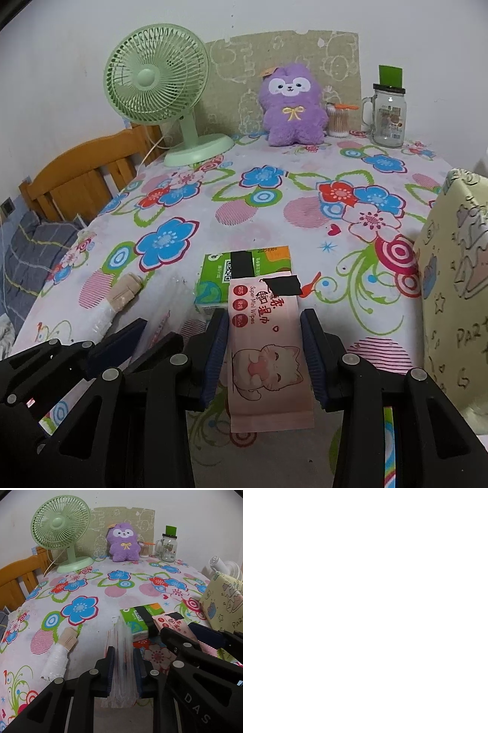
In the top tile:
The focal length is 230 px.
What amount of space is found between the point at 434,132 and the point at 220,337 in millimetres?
746

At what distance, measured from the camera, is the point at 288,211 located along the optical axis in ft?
0.88

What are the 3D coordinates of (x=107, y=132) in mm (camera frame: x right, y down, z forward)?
(-463, -374, 613)

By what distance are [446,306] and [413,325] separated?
0.161 ft

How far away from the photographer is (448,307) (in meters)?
0.09

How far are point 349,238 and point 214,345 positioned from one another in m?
0.18

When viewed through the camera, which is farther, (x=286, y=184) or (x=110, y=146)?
(x=110, y=146)

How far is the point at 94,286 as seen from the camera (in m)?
0.24

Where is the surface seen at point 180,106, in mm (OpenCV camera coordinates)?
(-128, -265, 380)

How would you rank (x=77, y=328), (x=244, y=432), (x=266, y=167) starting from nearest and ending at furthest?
(x=244, y=432) → (x=77, y=328) → (x=266, y=167)

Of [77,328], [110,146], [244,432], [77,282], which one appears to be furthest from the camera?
[110,146]

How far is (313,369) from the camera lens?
0.08 metres

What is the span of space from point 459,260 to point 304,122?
1.369ft

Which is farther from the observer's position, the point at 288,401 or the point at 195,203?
the point at 195,203

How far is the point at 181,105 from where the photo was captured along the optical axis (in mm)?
376

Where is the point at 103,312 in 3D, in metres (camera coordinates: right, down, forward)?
(-0.132, 0.061, 0.179)

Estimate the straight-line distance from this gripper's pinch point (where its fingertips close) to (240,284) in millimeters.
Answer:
28

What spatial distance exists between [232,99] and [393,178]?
1.477 feet

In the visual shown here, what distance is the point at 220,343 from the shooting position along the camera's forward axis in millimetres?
99

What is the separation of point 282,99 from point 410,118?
37.4 cm

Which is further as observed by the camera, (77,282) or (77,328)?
(77,282)

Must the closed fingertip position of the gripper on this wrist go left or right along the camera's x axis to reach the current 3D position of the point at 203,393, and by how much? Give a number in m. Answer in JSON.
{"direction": "left", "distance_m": 0.027}

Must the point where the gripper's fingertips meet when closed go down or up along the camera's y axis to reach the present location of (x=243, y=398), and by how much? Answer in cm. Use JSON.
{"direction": "down", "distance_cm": 3.1}

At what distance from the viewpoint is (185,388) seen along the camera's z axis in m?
0.07

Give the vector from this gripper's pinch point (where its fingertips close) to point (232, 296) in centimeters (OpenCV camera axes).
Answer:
(-1.9, -1.3, 0.8)

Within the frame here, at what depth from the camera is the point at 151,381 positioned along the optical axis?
0.06 meters

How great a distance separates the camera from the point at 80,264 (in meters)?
0.28
